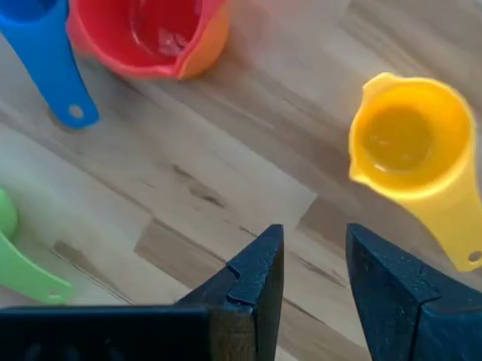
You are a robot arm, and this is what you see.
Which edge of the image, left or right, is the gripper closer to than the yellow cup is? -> left
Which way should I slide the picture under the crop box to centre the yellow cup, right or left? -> left
